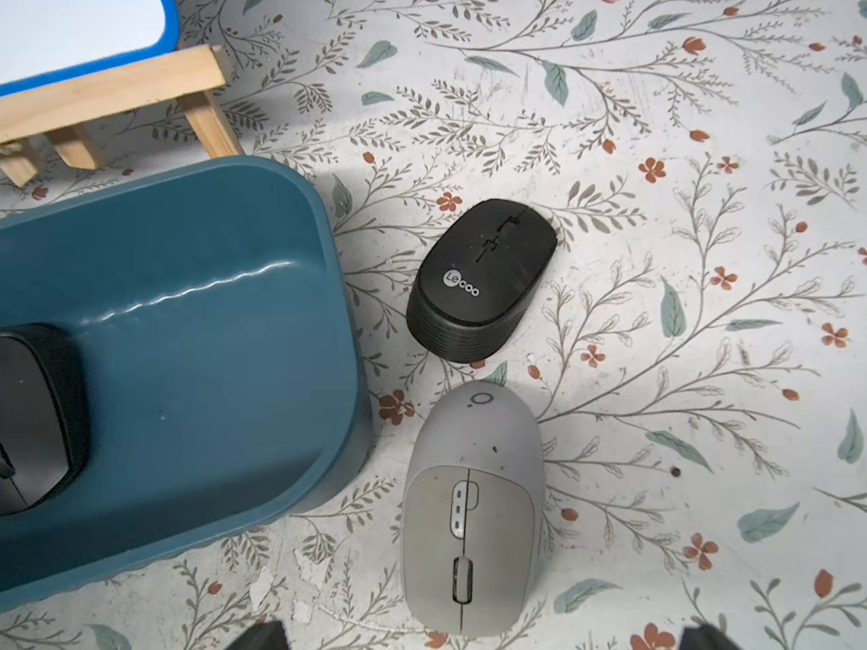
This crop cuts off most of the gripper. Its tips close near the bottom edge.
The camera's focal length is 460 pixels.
The fingertips would draw level with the scroll wheel @ [3, 464] after a forward move of 11.7 centimetres.
The lateral shift required before the jaws line up with the scroll wheel @ [3, 464] is 23.6 centimetres to the left.
